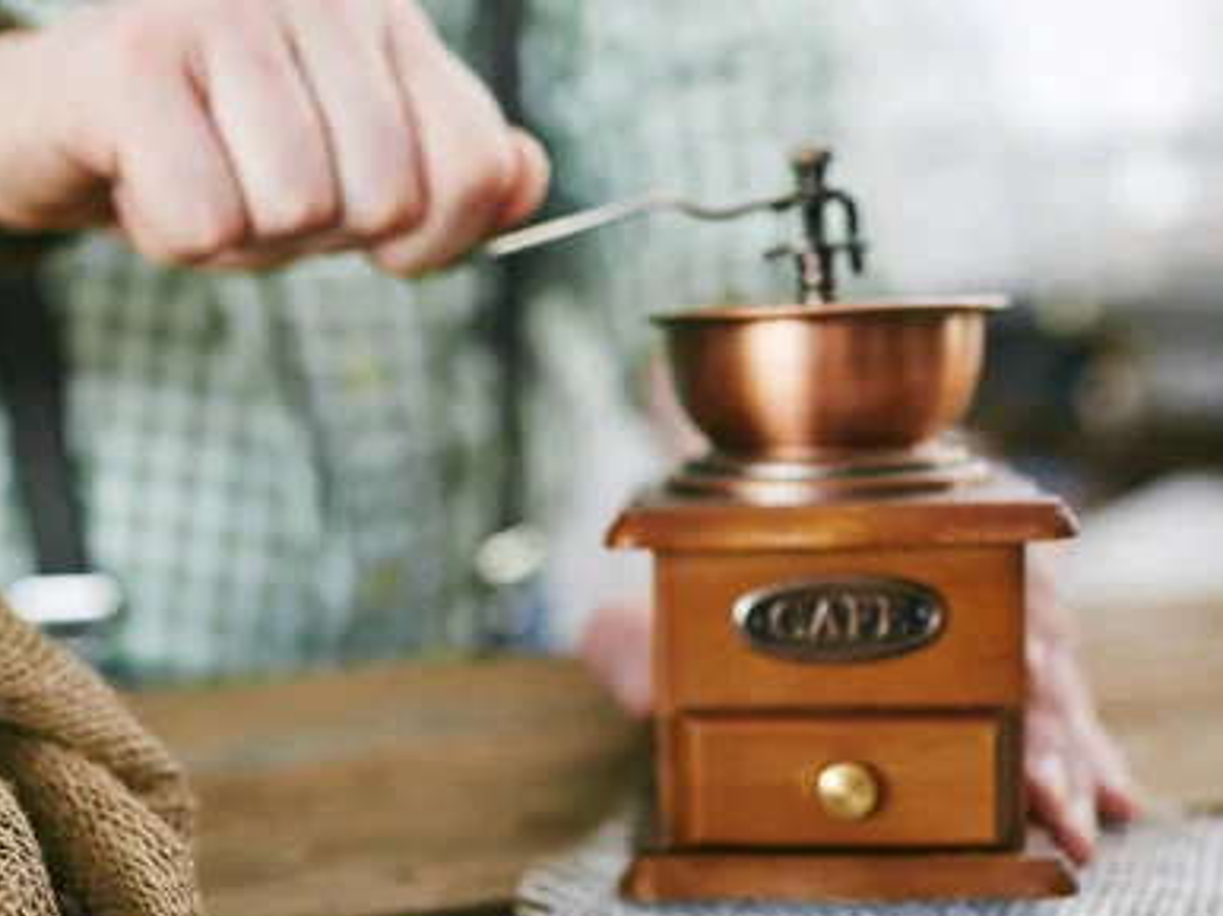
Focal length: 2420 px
Prompt: How far is the coffee grinder seen at 838,600 from me, looking through this camera?
Response: ~64.5 centimetres

Prompt: Point 828,572 from the coffee grinder seen at 838,600, distance?
Response: ~0.8 centimetres

Prompt: What's the depth of point 869,527 in this frame?
Response: ~63.3 centimetres

Prompt: Taking depth into account, what's the distance between point 869,527 and point 863,496?
Response: ~1.2 centimetres

Prompt: What's the z-distance of point 885,594 from the camera?
Response: ~64.3 centimetres

Prompt: How far off is point 863,496 from whoever took this picture?
Response: ~64.1 centimetres

Prompt: Checking: how far is point 828,572 from my camera right now?
Response: ~64.3 centimetres

